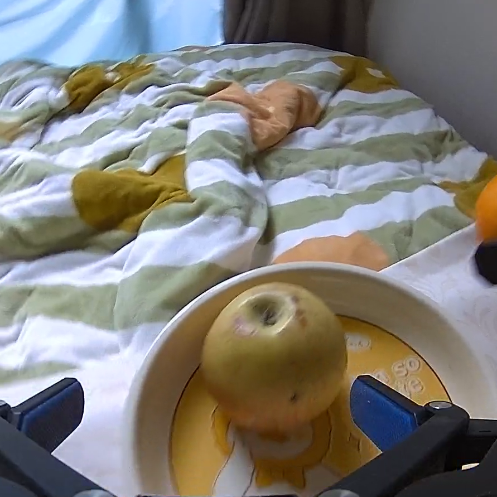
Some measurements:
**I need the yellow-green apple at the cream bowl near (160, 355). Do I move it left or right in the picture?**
Left.

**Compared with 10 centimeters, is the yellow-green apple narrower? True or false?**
True.

